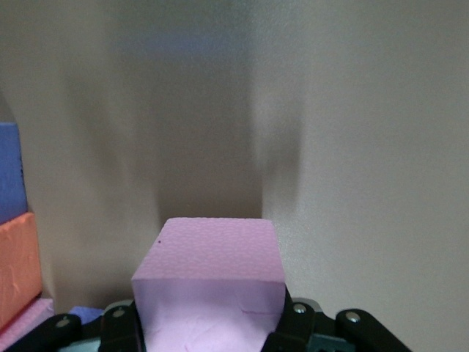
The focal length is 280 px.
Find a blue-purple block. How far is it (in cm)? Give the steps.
Pixel: (10, 173)
Edge pixels: (13, 123), (13, 218)
Size in pixels = 218 - 123 = 95 px
Actual size: about 6.0 cm
Distance = focal length * actual size / size in pixels = 280 * 6.0 / 95 = 17.7 cm
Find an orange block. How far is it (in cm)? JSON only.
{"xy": [17, 257], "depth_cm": 17.9}
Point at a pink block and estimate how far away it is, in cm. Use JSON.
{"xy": [210, 283], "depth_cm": 10.6}
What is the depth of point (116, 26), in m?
0.166
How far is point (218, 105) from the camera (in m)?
0.176
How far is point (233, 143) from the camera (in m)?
0.181
